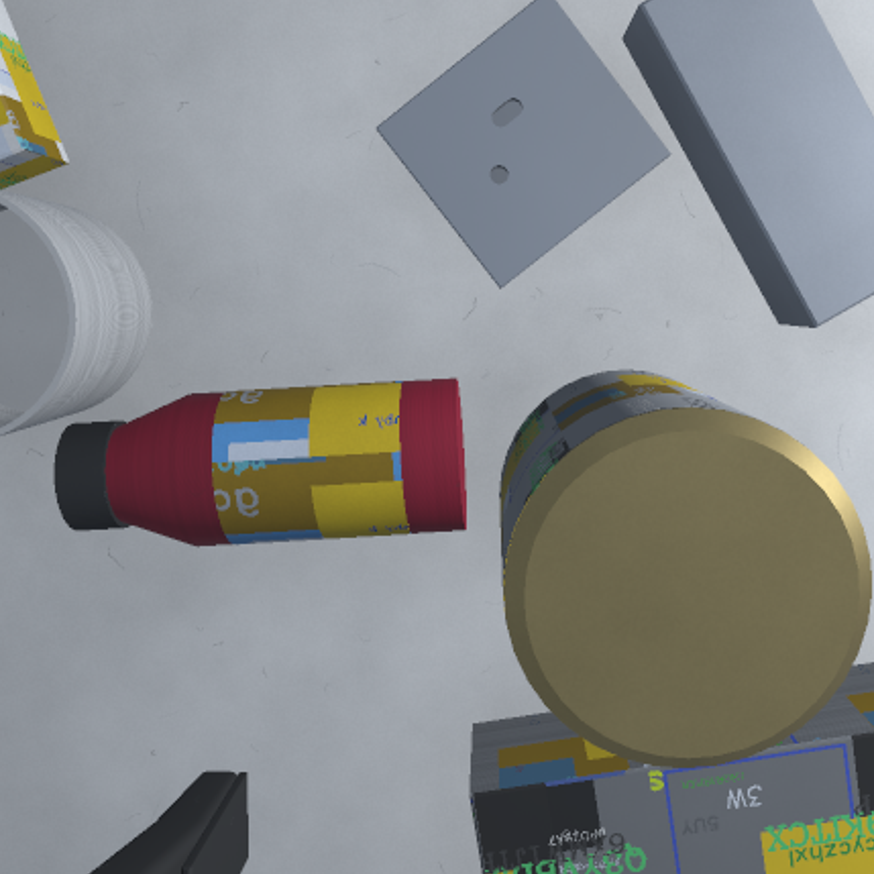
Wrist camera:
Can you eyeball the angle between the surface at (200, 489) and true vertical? around 84 deg
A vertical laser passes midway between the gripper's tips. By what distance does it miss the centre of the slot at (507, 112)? around 13.1 centimetres
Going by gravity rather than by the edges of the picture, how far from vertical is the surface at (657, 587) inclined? around 90 deg
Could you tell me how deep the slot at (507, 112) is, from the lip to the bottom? around 0.4 centimetres
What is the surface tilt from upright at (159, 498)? around 66 deg
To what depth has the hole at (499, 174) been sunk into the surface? around 0.6 centimetres
